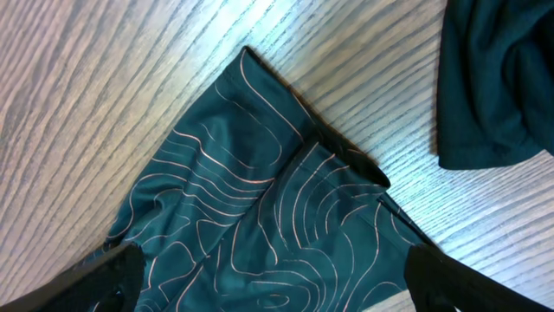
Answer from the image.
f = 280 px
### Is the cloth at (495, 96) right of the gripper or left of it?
right

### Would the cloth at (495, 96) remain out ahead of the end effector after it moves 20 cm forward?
no

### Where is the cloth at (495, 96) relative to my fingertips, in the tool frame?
11.8 cm to the right, then 3.8 cm up, then 7.7 cm forward

